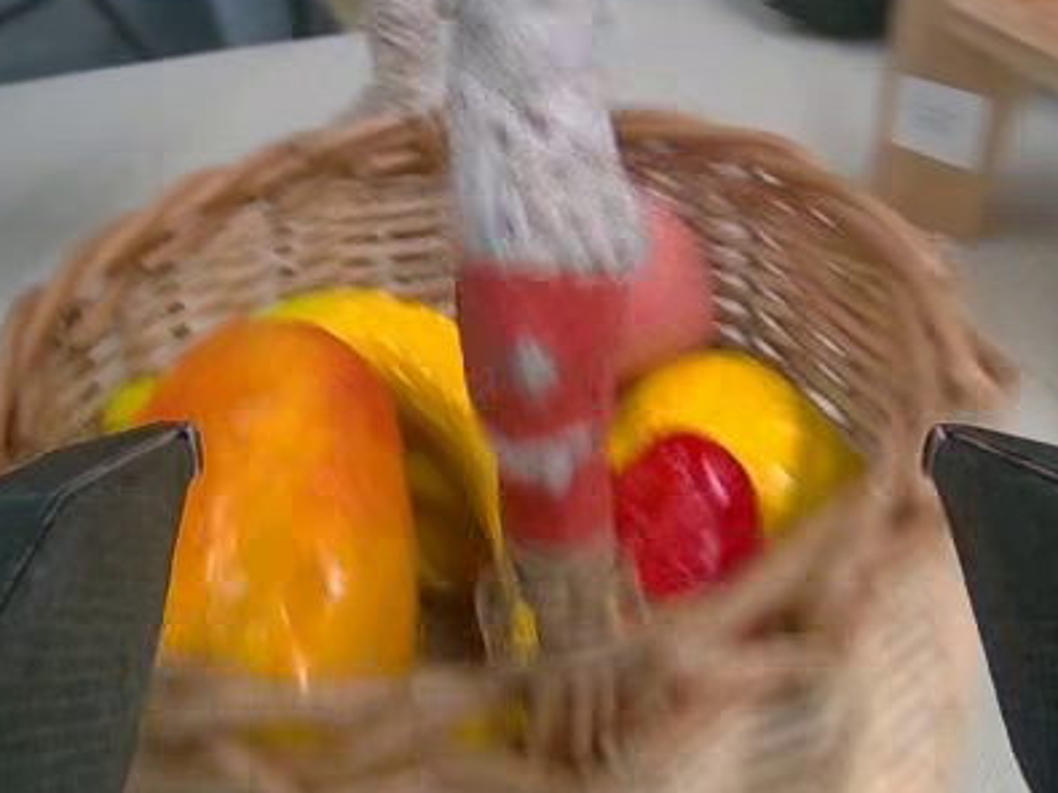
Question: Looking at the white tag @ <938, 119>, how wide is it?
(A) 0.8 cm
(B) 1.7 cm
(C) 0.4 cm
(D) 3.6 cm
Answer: D

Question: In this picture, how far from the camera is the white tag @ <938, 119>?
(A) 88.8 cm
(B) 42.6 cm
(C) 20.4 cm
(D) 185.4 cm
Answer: B

